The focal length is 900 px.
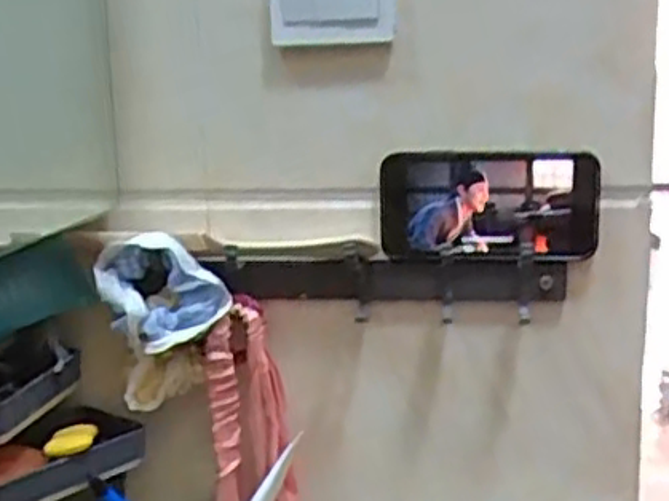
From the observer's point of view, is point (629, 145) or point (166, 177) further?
point (166, 177)

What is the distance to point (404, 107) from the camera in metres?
0.631

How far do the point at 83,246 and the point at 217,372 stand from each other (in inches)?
5.34

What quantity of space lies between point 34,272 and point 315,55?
25.3cm

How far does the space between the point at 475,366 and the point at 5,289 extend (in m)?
0.337

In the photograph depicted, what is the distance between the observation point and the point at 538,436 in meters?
0.665

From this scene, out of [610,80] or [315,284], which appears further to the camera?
[315,284]

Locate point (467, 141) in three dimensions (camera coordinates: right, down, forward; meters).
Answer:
(0.093, -0.077, 0.634)

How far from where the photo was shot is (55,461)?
61.1 cm

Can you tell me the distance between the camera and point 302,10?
59.5cm

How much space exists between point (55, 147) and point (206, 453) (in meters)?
0.279

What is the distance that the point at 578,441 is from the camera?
0.663m

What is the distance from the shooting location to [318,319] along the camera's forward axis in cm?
67.6

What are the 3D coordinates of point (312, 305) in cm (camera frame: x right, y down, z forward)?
(-1.7, 4.1, 67.6)

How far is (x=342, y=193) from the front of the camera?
66.8cm

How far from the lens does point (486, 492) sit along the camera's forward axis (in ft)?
2.213

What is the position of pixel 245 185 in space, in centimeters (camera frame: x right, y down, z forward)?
(-6.7, -4.8, 67.5)

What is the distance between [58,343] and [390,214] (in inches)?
10.36

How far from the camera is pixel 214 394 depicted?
0.668 metres

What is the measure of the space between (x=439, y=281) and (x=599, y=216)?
0.120m
